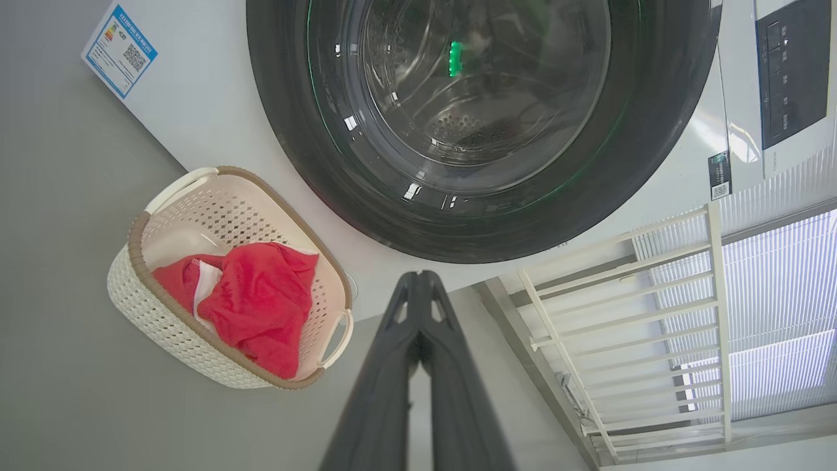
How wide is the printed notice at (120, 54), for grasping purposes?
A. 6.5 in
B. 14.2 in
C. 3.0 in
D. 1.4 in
C.
